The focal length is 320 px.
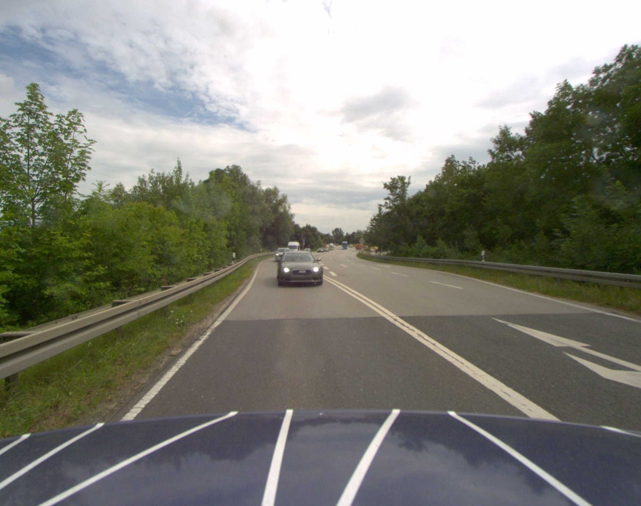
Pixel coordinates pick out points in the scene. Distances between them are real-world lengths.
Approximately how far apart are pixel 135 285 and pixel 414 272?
16892 millimetres

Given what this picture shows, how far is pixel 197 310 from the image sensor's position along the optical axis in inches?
314

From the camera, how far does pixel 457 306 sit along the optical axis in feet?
29.0

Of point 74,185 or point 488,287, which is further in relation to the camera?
point 488,287

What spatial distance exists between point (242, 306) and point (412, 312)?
4.67 m

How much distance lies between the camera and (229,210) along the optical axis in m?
26.0

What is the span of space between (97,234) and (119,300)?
6.54 feet

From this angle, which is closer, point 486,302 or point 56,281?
point 56,281

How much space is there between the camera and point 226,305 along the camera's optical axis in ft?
30.6

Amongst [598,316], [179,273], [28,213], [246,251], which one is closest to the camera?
[28,213]

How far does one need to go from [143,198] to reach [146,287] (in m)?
12.3

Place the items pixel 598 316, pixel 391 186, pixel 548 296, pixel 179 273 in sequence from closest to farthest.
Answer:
1. pixel 598 316
2. pixel 548 296
3. pixel 179 273
4. pixel 391 186

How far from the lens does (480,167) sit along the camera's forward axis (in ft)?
109

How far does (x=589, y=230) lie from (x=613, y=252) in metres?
1.24

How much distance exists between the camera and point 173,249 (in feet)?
37.1

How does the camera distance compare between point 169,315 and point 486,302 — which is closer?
point 169,315

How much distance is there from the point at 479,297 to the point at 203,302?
852 centimetres

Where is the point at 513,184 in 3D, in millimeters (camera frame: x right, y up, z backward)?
(13929, 5031, -24710)

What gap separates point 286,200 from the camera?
6491cm

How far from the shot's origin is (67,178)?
5744 mm

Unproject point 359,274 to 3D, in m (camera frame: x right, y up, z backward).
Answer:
(2.21, -1.31, -19.55)

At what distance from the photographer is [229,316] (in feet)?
25.7

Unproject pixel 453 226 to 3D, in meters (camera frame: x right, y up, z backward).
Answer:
(14.04, 2.81, -35.75)
